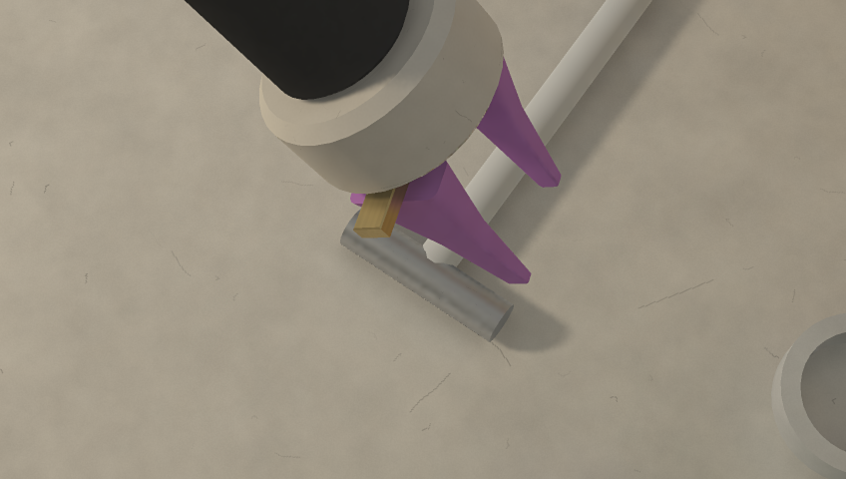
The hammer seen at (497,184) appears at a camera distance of 0.88m.
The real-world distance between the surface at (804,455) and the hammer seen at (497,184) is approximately 0.24m.
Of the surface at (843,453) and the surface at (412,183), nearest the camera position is the surface at (412,183).
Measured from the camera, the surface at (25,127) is 0.92m away.
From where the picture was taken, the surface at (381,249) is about 0.87m away.
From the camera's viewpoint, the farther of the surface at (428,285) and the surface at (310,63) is the surface at (428,285).
